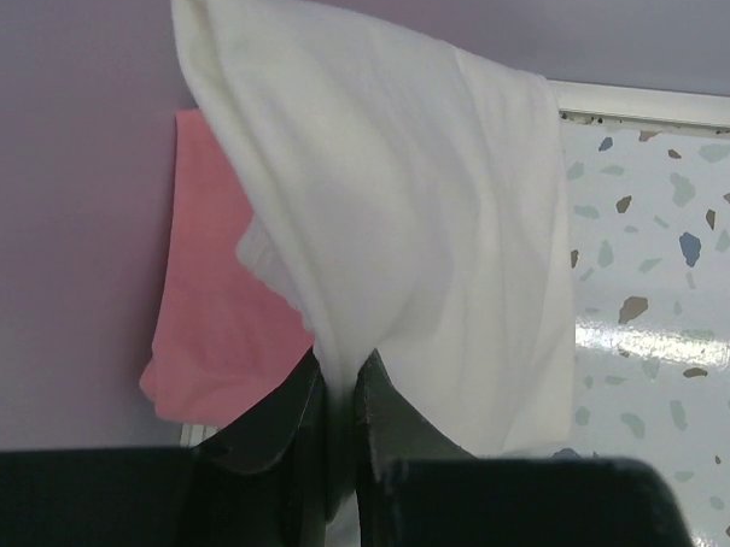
| the spot at (711, 225) camera depth | 29 cm |
| sensor-to-spot at (408, 434) distance | 8 cm |
| the spot at (13, 406) ↔ the spot at (480, 242) distance | 22 cm |
| the spot at (491, 317) distance from viewpoint | 19 cm |
| the spot at (157, 235) range from camera | 30 cm |
